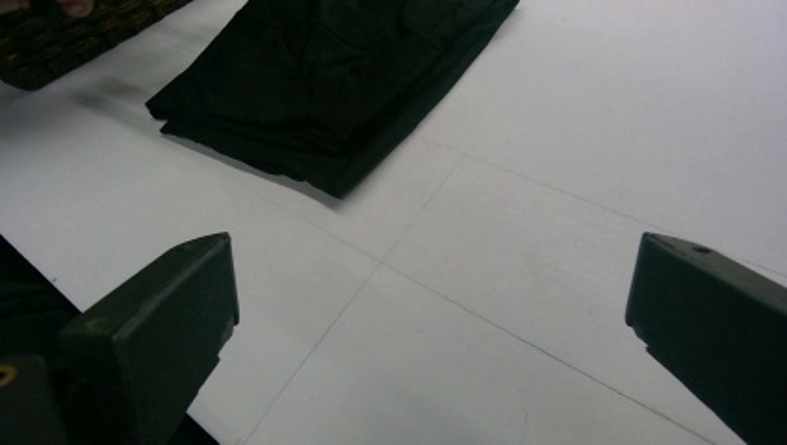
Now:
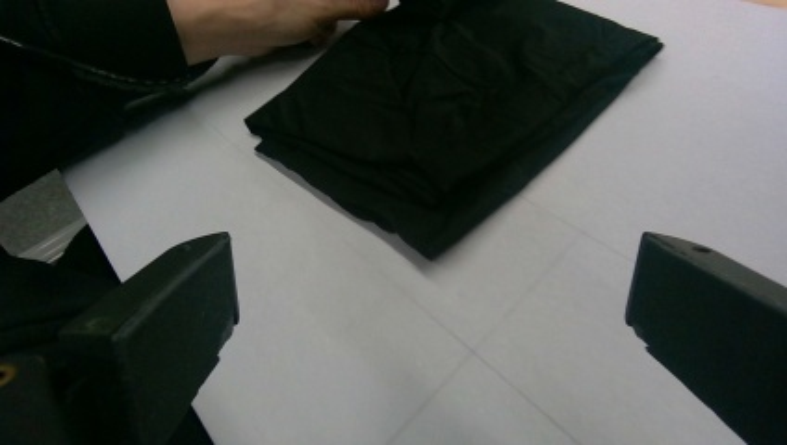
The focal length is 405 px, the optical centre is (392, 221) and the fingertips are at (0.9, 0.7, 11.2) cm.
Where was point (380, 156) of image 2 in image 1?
[282, 119]
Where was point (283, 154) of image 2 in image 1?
[189, 131]
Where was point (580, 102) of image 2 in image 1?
[455, 50]
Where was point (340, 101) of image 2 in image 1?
[239, 76]
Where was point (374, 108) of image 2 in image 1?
[272, 79]
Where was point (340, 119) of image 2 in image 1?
[241, 92]
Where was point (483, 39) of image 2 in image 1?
[367, 6]
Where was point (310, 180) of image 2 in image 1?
[220, 149]
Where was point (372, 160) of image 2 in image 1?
[274, 122]
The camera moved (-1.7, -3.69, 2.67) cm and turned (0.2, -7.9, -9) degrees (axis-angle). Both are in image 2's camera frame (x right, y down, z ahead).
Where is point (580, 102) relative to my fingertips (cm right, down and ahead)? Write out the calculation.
In image 1: (455, 50)
Lens distortion: small
Without the rotation = (455, 50) rotated by (-0.2, 7.9, 9) degrees = (541, 62)
Disparity in y = 62 - 102 = -40 px
Pixels from centre = 62 - 221 = -159 px
Depth = (focal length × move down - pixels from centre × move ahead) / disparity = (405 × (-3.69) - (-159) × 2.67) / (-40) = (-1494.45 - (-424.53)) / (-40) = -1069.92 / (-40) = 26.7 cm
Right of the camera = (x - centre x) × depth / focal length = (580 - 392) × 26.7 / 405 = 12.4 cm
Down from the camera = (y - centre y) × depth / focal length = (102 - 221) × 26.7 / 405 = -7.8 cm
From the fingertips = (right, down, depth) - fingertips = (12.4, -7.8, 26.7) - (0.9, 0.7, 11.2) = (11.5, -8.5, 15.5) cm
If I closed now, would that point be between the fingertips? no
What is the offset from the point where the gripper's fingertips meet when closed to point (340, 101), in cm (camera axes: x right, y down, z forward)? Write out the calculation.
In image 1: (239, 76)
Lens distortion: small
Without the rotation = (239, 76) rotated by (-0.2, 7.9, 9) degrees = (323, 66)
Disparity in y = 66 - 101 = -35 px
Pixels from centre = 66 - 221 = -155 px
Depth = (focal length × move down - pixels from centre × move ahead) / disparity = (405 × (-3.69) - (-155) × 2.67) / (-35) = (-1494.45 - (-413.85)) / (-35) = -1080.6 / (-35) = 30.9 cm
Right of the camera = (x - centre x) × depth / focal length = (340 - 392) × 30.9 / 405 = -4.0 cm
Down from the camera = (y - centre y) × depth / focal length = (101 - 221) × 30.9 / 405 = -9.2 cm
From the fingertips = (right, down, depth) - fingertips = (-4.0, -9.2, 30.9) - (0.9, 0.7, 11.2) = (-4.9, -9.9, 19.7) cm
If I closed now, would that point be between the fingertips? no
